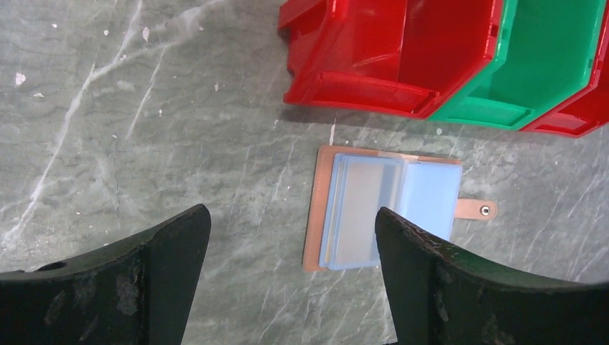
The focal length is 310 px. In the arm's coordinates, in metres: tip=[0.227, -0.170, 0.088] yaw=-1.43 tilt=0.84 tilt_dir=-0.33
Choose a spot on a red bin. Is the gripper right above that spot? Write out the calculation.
Red bin: at (386, 54)
Where the gripper would land: (243, 181)
Gap right in the image ≈ 0.117 m
Gap up in the image ≈ 0.099 m
Image right, in the arm's axes = (cos(yaw), sin(yaw)) = (cos(-1.43), sin(-1.43)) = (0.140, -0.990)
Image up, in the arm's axes = (-sin(yaw), cos(yaw)) = (0.990, 0.140)
Move = gap right × image right + gap up × image up = 0.117 × (0.140, -0.990) + 0.099 × (0.990, 0.140) = (0.114, -0.102) m
Target = tip + move = (0.227, -0.170) + (0.114, -0.102) = (0.341, -0.272) m
Length of the move = √(0.114² + (-0.102)²) = 0.153 m
Lined up (within 0.02 m)? 0.153 ≥ 0.02, so no
